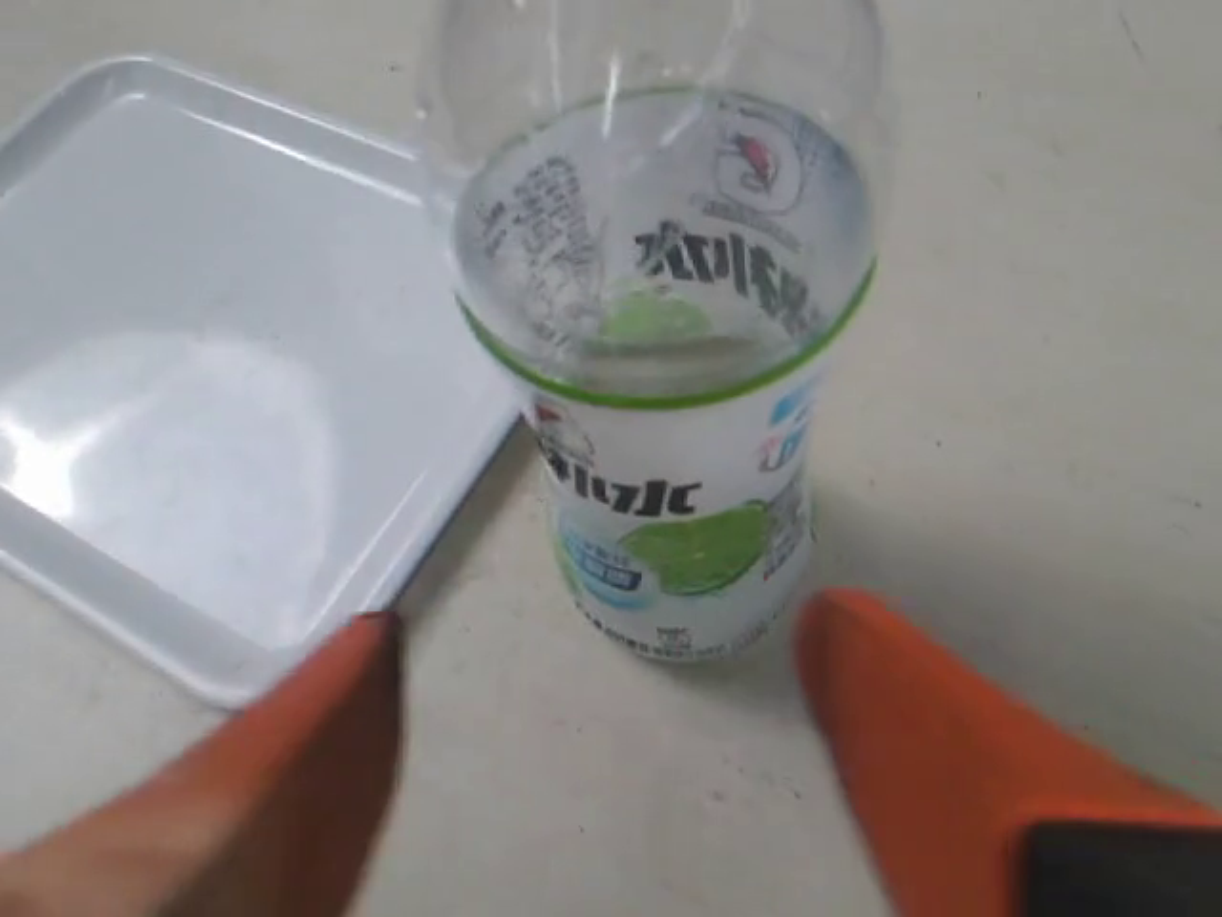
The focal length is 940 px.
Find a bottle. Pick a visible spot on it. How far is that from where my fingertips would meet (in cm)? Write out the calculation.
Where the fingertips would meet: pixel (620, 684), depth ≈ 12.0 cm
Bottle: pixel (669, 383), depth ≈ 14.8 cm
Ahead = object depth - fingertip depth = 14.8 - 12.0 = 2.8 cm
Right of the fingertips ≈ 0.8 cm
Down from the fingertips ≈ -4.0 cm
Total distance = √(ahead² + right² + down²) = √(2.8² + 0.8² + (-4.0)²) = 4.9 cm
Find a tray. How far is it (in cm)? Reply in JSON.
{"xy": [115, 516], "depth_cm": 30.8}
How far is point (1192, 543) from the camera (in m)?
0.272
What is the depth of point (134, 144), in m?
0.397
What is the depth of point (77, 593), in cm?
29.5
